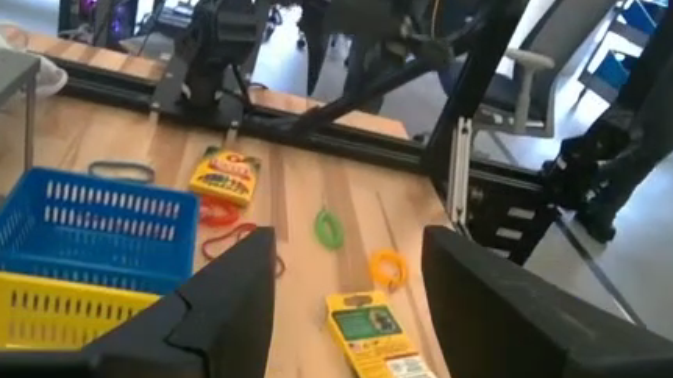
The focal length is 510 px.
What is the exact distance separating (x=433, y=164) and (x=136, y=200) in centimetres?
46.4

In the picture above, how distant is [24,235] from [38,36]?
483 mm

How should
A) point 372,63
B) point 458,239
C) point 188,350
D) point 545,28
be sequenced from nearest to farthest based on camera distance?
point 188,350
point 458,239
point 372,63
point 545,28

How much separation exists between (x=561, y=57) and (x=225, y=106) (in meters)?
2.074

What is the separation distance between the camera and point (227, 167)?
24.16 inches

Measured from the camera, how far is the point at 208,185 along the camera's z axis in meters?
0.570

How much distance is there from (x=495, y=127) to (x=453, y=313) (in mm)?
2531

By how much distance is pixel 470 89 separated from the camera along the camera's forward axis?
28.19 inches

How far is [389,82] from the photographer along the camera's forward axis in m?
0.692

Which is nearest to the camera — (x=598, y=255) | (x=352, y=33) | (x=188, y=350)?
(x=188, y=350)

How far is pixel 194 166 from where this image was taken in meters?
0.615

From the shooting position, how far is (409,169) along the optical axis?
2.578ft

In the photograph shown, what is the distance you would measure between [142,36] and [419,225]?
2135mm

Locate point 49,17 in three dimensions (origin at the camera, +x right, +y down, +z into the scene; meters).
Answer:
(-1.651, -0.980, 2.746)

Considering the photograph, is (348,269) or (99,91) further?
(99,91)

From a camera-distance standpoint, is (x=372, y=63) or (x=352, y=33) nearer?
(x=352, y=33)

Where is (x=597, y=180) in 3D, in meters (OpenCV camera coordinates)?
(0.426, -0.015, 0.849)

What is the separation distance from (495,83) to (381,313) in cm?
227.2

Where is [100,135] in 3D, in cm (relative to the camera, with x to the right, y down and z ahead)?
(-29.0, -6.6, 60.2)

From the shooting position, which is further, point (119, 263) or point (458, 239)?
point (119, 263)

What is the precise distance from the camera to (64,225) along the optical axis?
17.85 inches

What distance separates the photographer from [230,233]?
1.746ft

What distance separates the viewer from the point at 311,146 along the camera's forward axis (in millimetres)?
740
